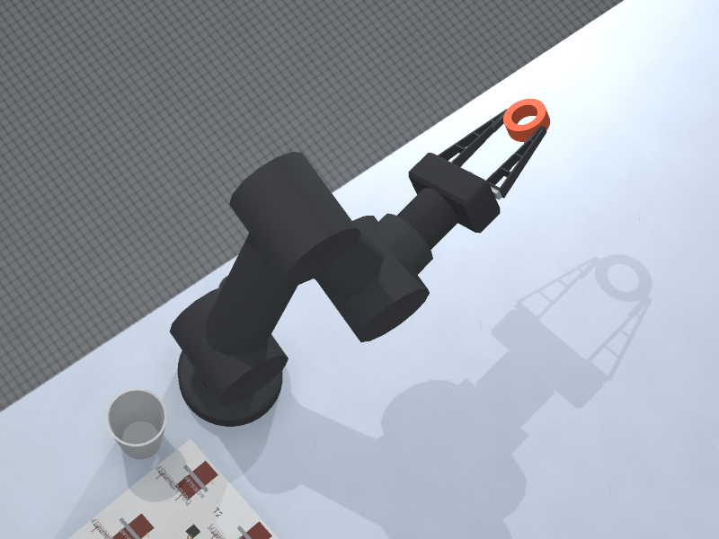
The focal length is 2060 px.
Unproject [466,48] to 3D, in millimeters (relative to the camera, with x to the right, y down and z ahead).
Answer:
(181, -372, 3474)

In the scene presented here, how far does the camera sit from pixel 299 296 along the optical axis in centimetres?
261.7

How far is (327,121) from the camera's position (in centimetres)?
341.4

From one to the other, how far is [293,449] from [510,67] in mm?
1129

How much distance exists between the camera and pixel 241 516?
249.8 centimetres

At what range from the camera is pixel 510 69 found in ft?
11.36

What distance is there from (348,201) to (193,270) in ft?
2.27

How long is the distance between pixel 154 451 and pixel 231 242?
2.816 ft

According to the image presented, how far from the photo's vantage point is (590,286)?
263.9cm

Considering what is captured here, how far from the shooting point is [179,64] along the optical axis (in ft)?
11.29

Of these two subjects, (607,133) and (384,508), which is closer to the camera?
(384,508)

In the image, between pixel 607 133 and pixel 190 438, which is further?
pixel 607 133

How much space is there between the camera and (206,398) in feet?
8.29

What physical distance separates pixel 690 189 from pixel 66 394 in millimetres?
850

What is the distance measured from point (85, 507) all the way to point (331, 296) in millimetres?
430

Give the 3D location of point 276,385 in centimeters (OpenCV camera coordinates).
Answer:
(-10.2, 14.3, 253.6)

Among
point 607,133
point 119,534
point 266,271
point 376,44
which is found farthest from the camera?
point 376,44

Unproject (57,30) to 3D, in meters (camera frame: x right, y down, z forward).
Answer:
(-0.507, -0.400, 3.454)

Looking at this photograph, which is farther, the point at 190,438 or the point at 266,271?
the point at 190,438

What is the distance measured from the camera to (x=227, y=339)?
238.2cm

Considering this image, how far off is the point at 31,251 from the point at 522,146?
1.17 metres

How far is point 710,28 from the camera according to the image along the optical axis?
278.2 cm

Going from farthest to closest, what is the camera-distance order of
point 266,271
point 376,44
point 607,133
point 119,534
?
point 376,44, point 607,133, point 119,534, point 266,271
